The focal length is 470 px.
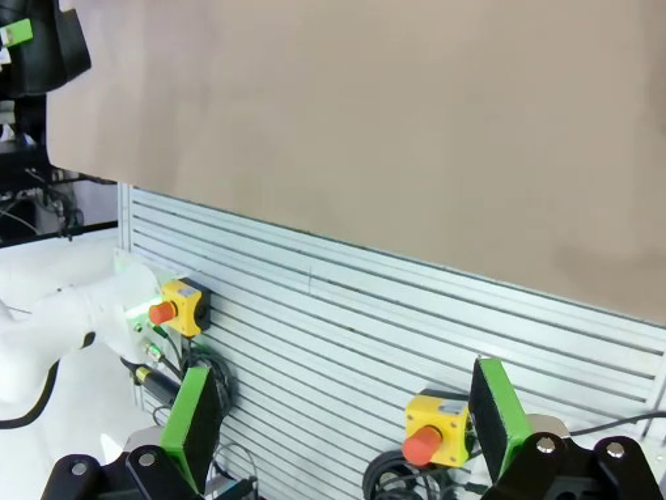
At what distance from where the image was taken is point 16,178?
8.275 ft

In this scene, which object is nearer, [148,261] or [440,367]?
[440,367]

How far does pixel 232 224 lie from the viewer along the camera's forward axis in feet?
2.495

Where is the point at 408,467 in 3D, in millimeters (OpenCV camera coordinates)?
(108, 312, 626)

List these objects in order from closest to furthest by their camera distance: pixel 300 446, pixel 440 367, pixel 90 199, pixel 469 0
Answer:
1. pixel 469 0
2. pixel 440 367
3. pixel 300 446
4. pixel 90 199

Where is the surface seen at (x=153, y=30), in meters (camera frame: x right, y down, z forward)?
(-0.247, -0.300, 0.573)

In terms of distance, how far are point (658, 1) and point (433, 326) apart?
1.454ft

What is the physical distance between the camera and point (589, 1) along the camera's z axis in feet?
0.947

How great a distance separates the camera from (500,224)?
1.223ft

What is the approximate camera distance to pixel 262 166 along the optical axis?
1.660 ft

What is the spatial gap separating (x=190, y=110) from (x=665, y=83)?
1.680 ft

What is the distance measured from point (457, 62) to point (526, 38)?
0.204 ft

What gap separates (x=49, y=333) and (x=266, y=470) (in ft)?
1.550

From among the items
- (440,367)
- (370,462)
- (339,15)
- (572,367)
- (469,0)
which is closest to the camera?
(469,0)

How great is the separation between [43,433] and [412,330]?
4.213 feet

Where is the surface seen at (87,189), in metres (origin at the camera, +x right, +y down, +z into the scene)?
(-1.476, -0.357, 2.574)

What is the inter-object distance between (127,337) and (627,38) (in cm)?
89.0

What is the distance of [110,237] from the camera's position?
1142mm

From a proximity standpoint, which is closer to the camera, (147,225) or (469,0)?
(469,0)

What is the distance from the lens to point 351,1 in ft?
1.324

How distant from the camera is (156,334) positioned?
0.870 m

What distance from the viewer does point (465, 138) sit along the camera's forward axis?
14.73 inches

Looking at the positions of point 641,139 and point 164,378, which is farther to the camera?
point 164,378
